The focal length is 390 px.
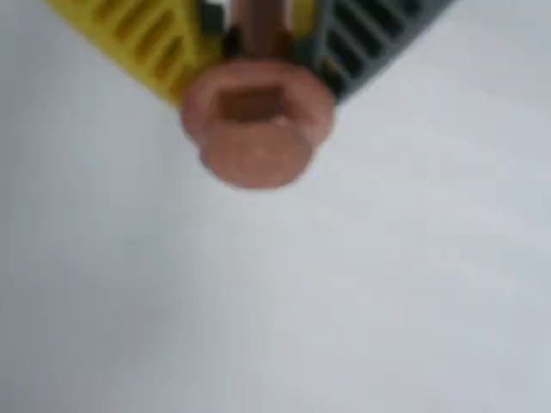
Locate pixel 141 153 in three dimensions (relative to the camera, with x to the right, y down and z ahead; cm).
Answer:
(-6.3, -2.4, 19.8)

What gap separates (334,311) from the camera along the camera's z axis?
0.688 ft

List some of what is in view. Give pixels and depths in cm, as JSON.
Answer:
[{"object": "copper bolt", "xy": [256, 129], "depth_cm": 7.2}]

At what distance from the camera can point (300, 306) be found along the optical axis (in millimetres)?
208

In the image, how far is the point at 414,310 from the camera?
0.213 meters

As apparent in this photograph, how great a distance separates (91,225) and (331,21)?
0.165m

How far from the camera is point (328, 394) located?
211 millimetres

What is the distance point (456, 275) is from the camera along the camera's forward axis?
0.699 ft

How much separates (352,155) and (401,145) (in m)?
0.027

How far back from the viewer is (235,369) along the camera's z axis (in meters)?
0.207

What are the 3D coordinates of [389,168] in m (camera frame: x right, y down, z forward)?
(0.065, -0.018, 0.207)

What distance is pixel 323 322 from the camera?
20.9cm

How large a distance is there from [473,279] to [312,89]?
0.181 metres

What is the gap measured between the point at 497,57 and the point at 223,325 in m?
0.202

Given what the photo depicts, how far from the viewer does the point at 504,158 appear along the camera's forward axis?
211 millimetres
